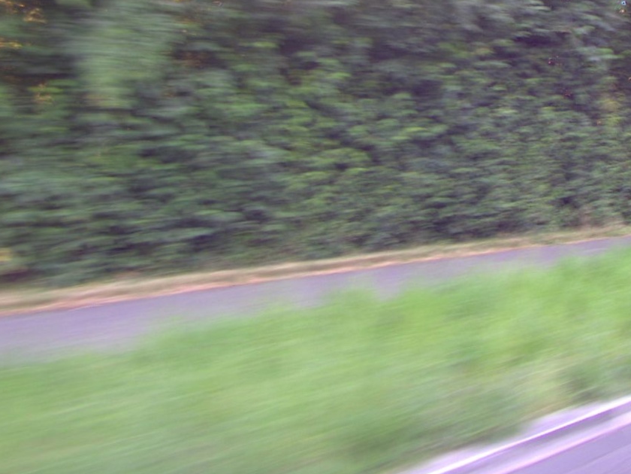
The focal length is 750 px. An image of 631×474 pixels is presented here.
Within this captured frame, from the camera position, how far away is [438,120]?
10.2 metres

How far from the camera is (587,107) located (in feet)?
40.3

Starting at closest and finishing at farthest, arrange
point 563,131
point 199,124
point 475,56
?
point 199,124 → point 475,56 → point 563,131

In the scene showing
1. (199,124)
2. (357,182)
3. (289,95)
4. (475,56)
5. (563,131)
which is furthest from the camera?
(563,131)

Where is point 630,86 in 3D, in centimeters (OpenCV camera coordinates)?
(579, -263, 1299)

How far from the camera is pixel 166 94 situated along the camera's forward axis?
26.9 ft

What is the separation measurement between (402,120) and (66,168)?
14.2ft

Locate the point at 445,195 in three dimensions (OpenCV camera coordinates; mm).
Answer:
(1825, -542, 10288)

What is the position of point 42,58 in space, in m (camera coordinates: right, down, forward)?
(-2.64, -1.69, 7.52)

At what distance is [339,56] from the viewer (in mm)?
9184

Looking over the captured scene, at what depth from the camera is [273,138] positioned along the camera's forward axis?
342 inches

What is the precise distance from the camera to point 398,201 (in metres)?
9.85

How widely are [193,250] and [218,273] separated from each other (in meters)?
0.57

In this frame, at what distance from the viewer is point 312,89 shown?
29.2ft

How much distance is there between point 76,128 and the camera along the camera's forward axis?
7.93 m

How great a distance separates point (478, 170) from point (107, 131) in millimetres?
5168

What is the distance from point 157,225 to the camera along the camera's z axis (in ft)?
27.0

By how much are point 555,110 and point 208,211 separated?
5.90 metres

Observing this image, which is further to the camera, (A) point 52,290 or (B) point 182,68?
(B) point 182,68

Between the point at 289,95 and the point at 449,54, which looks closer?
the point at 289,95

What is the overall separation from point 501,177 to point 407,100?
1.77m

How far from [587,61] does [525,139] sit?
2.12 m
